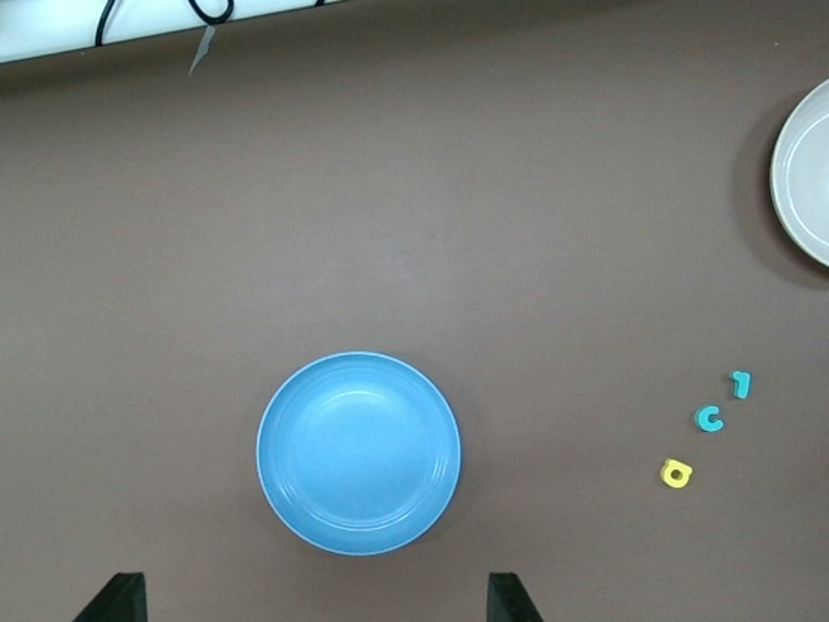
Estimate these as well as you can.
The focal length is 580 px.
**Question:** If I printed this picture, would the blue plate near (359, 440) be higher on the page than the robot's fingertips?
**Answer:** Yes.

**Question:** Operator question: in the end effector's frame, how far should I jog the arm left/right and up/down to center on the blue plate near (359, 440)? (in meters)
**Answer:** Move 0.013 m right and 0.048 m down.

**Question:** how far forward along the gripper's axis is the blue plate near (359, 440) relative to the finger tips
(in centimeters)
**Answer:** 40.8 cm more.

